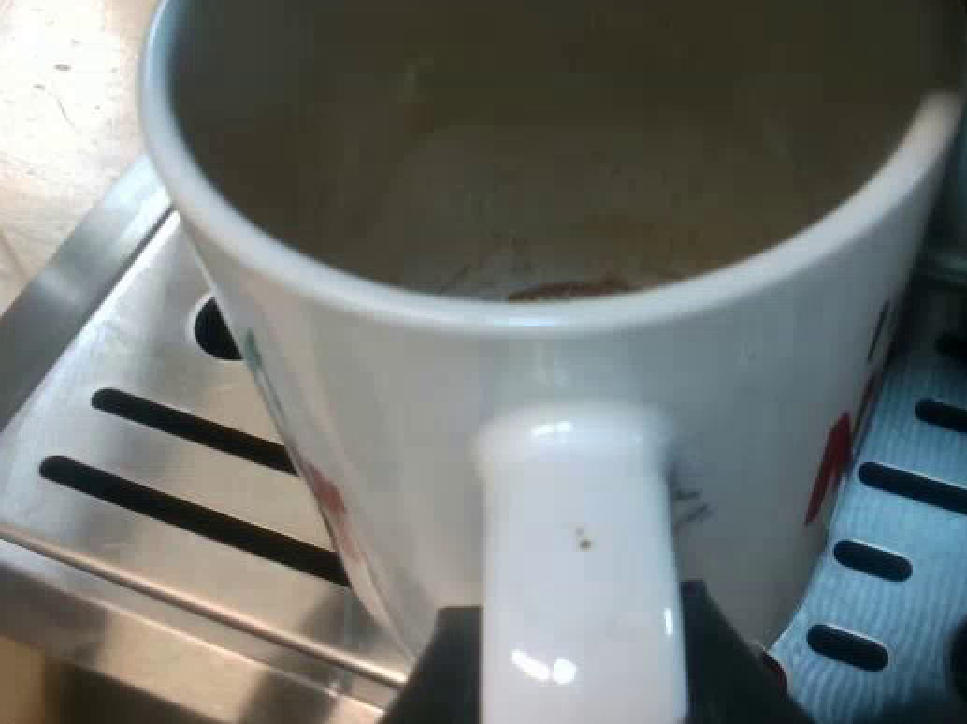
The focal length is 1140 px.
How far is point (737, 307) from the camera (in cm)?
9.7
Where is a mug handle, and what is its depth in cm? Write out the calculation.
Pixel: (584, 668)
Edge pixels: (483, 630), (679, 626)
Apparent size = sqrt((679 - 483)^2 + (630 - 626)^2) = 196 px
True size ≈ 1.6 cm
Depth = focal length * true size / apparent size = 1140 * 1.6 / 196 = 9.3 cm
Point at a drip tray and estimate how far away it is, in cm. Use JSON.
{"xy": [144, 556], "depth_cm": 19.2}
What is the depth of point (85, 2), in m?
0.375
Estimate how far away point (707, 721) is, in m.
0.086
